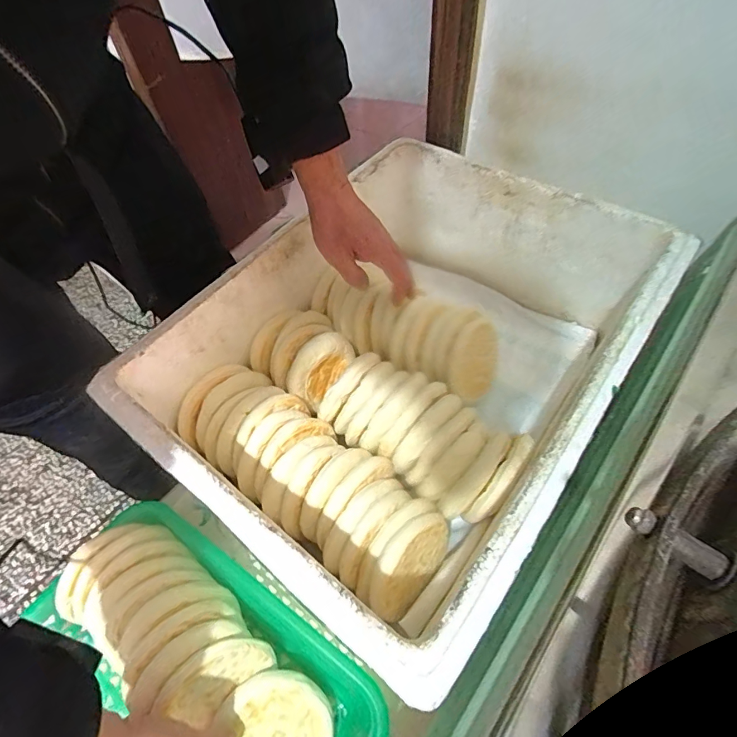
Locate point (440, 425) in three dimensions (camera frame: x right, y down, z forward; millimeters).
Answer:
(80, 64, 468)

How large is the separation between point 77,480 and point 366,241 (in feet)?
3.290

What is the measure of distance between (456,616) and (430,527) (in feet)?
0.433

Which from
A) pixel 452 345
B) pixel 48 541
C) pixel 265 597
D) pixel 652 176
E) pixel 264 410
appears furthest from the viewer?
pixel 48 541

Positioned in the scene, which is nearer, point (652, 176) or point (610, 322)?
point (610, 322)

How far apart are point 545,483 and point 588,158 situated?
0.417m

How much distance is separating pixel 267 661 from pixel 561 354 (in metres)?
0.574

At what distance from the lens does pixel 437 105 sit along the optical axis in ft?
1.980

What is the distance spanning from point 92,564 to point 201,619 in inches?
5.02

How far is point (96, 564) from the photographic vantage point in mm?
426

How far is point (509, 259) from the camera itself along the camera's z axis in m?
0.670

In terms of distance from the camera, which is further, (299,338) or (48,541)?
(48,541)

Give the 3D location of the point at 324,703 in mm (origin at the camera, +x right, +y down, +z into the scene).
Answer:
(-45, 340, 417)

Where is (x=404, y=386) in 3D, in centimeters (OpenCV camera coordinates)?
(4.3, 2.2, 50.7)

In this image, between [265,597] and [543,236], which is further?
[543,236]

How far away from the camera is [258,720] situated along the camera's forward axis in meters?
0.395

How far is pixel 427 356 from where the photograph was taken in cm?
55.1

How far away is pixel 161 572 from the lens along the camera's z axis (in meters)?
0.432

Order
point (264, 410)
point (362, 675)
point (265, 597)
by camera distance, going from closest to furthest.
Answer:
point (362, 675) < point (265, 597) < point (264, 410)

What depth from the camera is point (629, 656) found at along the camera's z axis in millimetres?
143

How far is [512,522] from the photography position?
12.43 inches

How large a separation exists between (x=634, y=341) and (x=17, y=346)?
23.16 inches

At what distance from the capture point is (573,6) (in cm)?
44.3
